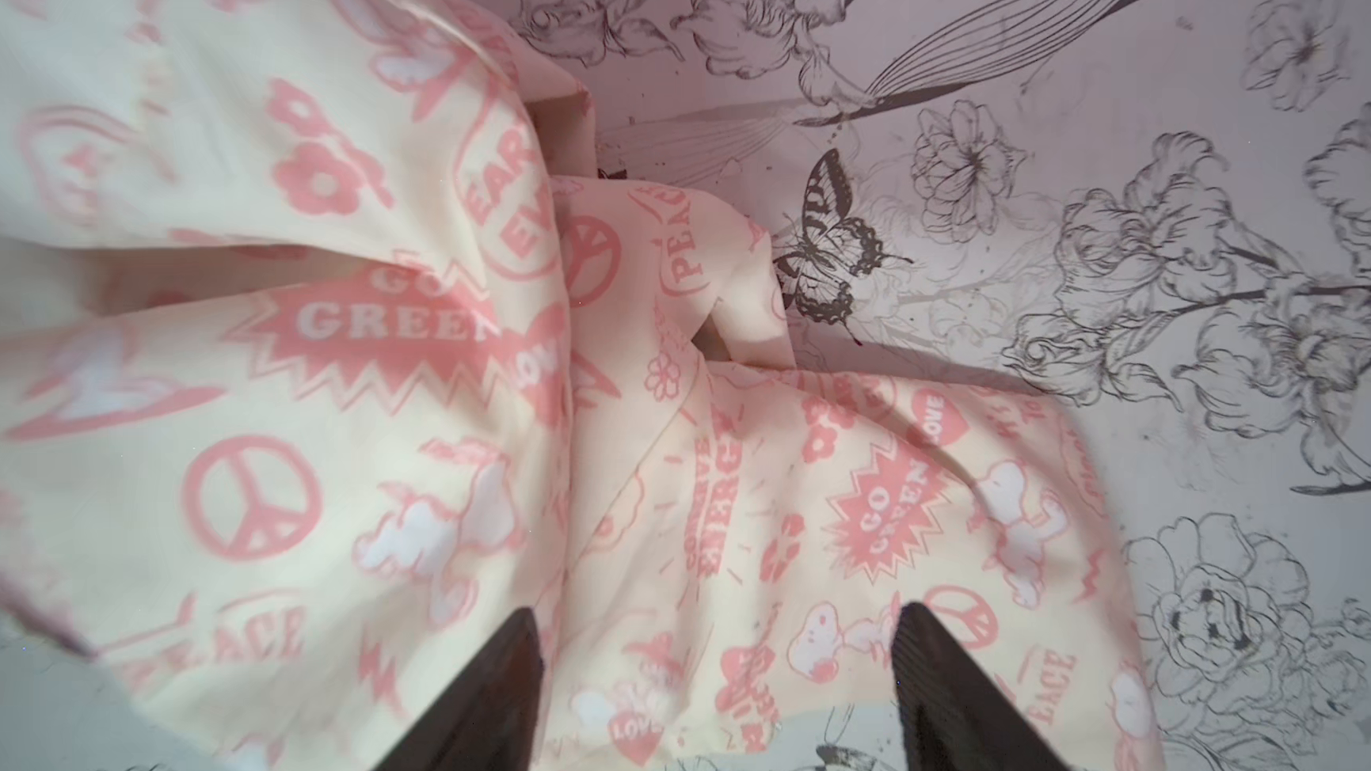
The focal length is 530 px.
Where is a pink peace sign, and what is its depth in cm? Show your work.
Position in the image: (253, 501)
Opposite edges: (229, 438), (273, 555)
Apparent span = sqrt((273 - 229)**2 + (555 - 438)**2) = 125 px
Real span ~ 3.0 cm
Depth = focal length * real span / apparent span = 530 * 3.0 / 125 = 12.7 cm
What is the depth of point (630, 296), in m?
0.179
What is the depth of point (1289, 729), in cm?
26.8
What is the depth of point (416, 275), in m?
0.143
